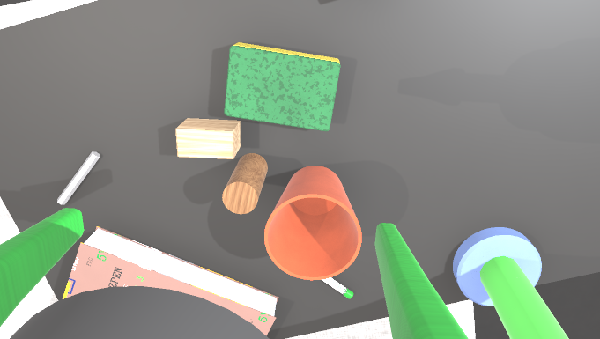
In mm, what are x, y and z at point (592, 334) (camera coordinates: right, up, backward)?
(883, -497, -1355)

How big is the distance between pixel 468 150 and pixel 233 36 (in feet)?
0.837

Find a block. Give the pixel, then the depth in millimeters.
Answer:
(208, 138), 422 millimeters

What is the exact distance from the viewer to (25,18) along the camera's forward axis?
17.02 inches

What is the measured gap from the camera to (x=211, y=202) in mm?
491

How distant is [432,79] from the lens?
1.420 ft

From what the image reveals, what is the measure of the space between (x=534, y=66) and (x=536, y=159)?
0.312 feet

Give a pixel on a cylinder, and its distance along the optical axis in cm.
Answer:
(245, 184), 39.8 cm

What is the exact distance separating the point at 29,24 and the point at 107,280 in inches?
10.24

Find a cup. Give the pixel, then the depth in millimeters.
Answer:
[313,226], 468 millimeters

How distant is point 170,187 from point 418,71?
27.6 centimetres

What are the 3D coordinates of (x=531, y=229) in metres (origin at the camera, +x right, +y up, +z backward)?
(0.249, -0.064, -0.484)

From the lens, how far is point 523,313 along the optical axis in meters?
0.388

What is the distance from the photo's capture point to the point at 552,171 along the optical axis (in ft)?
1.508

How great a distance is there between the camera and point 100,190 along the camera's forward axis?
492 mm

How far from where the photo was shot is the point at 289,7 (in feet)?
1.366

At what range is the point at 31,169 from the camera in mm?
487

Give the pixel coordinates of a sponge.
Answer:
[281, 86]
